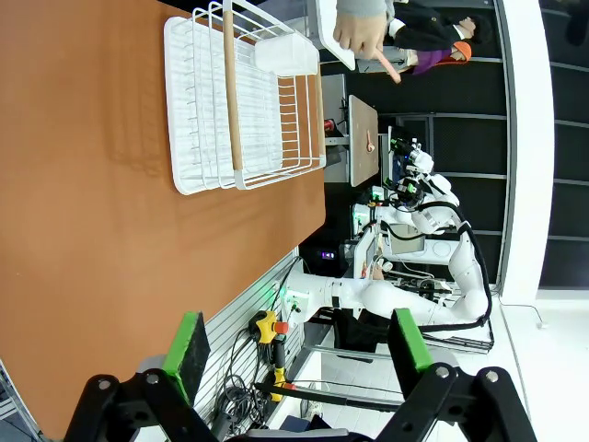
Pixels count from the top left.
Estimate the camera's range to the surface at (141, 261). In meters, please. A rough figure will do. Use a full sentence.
The estimated depth of the surface at (141, 261) from the camera is 0.45 meters.

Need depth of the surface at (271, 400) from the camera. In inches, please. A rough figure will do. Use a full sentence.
The surface at (271, 400) is at a depth of 41 inches.

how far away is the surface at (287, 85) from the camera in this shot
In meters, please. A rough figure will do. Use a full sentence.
The surface at (287, 85) lies at roughly 0.94 meters from the camera.

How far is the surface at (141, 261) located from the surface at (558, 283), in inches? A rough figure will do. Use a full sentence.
The vector from the surface at (141, 261) to the surface at (558, 283) has a length of 179 inches.

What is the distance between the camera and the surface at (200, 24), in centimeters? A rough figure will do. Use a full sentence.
Looking through the camera, the surface at (200, 24) is about 53 centimeters away.

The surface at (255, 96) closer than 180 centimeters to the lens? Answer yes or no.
yes

